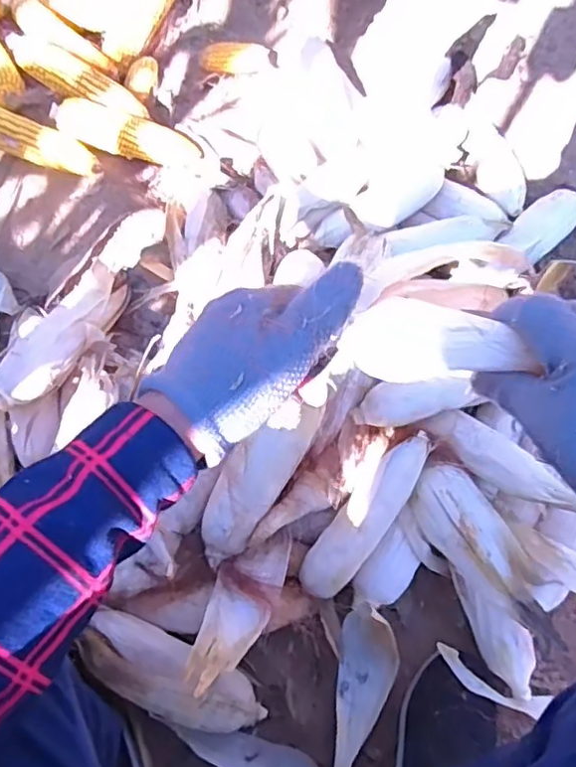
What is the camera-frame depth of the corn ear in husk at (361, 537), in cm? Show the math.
Edges: (427, 437), (308, 593)
Actual span parallel to the image plane ≈ 20.1 cm
Span in the image = √((427 − 308)² + (593 − 437)²) = 196 px
Focal length ≈ 600 px
Distance from the camera = focal length × actual span / span in the image = 600 × 20.1 / 196 = 61.5 cm
